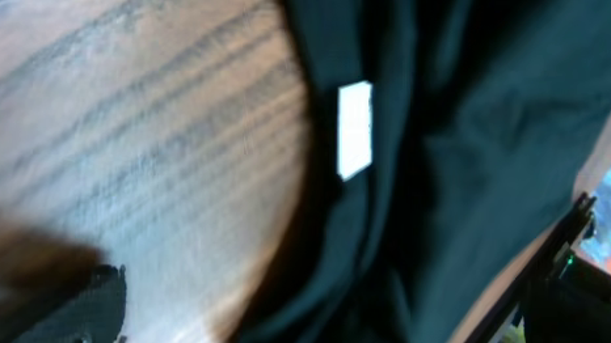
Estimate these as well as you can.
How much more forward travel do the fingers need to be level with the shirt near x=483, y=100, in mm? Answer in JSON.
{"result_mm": 51}

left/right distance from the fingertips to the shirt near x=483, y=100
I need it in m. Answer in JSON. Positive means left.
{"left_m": -0.048}

